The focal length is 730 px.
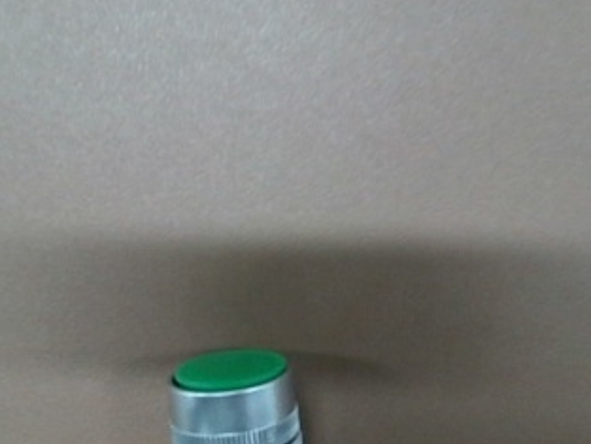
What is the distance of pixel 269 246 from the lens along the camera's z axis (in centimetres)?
16.7

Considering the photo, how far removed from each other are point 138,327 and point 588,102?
0.114m

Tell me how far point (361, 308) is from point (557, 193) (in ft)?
0.169

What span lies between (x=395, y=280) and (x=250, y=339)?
0.036 metres

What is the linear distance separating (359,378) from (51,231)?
0.079 metres

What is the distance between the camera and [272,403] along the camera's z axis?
15.1 centimetres

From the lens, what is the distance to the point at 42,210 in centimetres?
16.5

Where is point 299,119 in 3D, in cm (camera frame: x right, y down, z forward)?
(0.1, -2.3, 16.4)

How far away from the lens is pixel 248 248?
16.7cm

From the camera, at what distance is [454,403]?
0.565 ft

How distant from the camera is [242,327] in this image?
0.555 ft

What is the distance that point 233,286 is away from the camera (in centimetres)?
16.8

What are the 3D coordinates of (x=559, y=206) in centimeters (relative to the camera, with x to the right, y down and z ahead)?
(6.0, -0.3, 16.7)

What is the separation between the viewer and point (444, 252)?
168 mm

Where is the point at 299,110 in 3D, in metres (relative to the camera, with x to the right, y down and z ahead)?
(0.001, -0.025, 0.164)

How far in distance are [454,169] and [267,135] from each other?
0.043 metres

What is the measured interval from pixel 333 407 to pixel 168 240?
0.180 feet

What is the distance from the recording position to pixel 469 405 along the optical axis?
0.565ft
